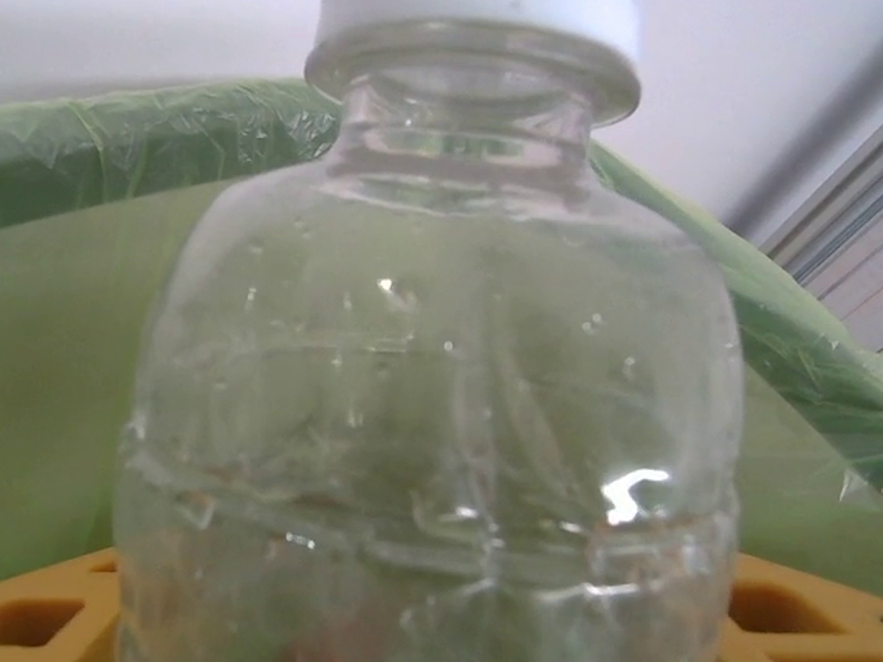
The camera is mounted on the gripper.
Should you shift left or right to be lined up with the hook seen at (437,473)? can't see any hook
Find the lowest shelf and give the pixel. no lowest shelf visible
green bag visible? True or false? true
